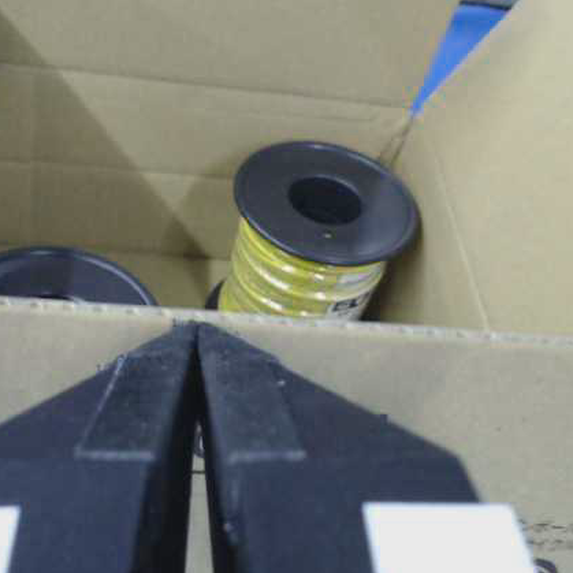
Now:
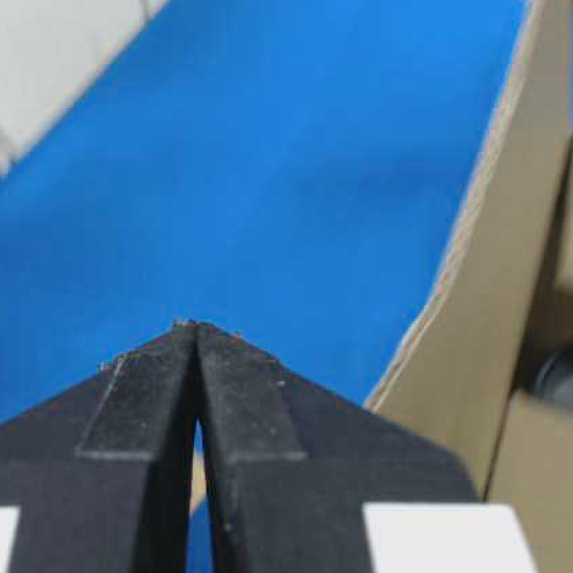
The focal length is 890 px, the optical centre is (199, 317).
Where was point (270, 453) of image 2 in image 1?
on the gripper
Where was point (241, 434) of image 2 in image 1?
on the gripper
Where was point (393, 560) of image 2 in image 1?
on the gripper
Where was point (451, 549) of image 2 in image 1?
on the gripper
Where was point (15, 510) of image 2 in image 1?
on the gripper
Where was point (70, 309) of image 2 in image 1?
out of view
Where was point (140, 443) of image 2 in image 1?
on the gripper
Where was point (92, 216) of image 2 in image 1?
out of view
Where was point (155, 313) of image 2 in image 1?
out of view
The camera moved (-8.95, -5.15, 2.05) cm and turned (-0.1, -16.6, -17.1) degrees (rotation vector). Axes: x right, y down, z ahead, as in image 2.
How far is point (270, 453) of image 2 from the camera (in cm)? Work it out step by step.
Match in image 1: it moves with the camera, so can't triangulate
Estimated depth ≈ 9.9 cm
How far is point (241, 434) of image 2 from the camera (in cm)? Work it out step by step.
Match in image 1: it moves with the camera, so can't triangulate
Estimated depth ≈ 10.6 cm
